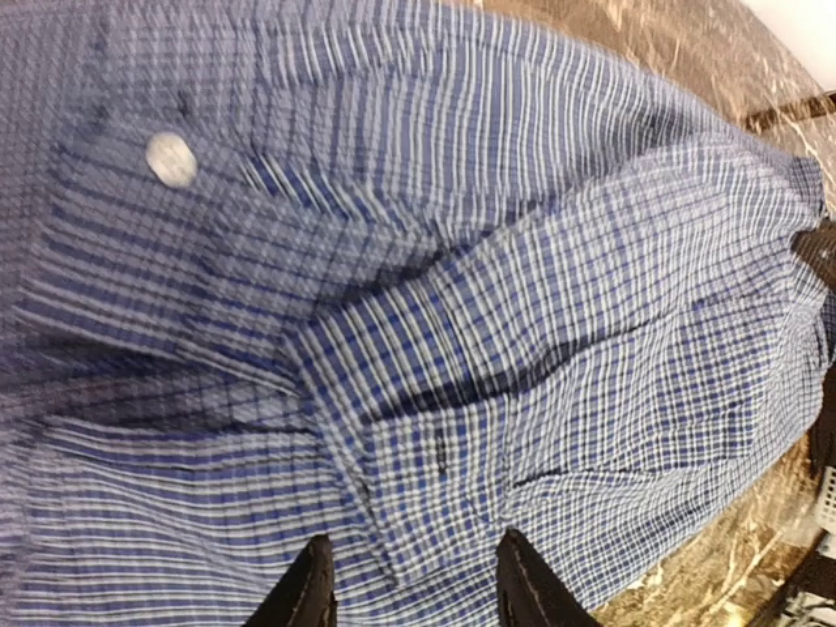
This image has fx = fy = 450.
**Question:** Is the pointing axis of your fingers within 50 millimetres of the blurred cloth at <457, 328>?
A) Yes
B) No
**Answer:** A) Yes

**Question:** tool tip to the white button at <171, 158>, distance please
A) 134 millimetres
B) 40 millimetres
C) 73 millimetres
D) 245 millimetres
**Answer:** A) 134 millimetres

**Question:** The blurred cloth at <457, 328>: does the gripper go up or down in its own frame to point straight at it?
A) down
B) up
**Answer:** B) up

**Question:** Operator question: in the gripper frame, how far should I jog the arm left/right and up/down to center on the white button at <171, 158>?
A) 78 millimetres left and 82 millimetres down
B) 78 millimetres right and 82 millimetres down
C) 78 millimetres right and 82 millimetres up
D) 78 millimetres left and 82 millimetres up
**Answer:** D) 78 millimetres left and 82 millimetres up

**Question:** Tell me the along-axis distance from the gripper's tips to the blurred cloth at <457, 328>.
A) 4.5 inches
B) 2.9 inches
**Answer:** B) 2.9 inches

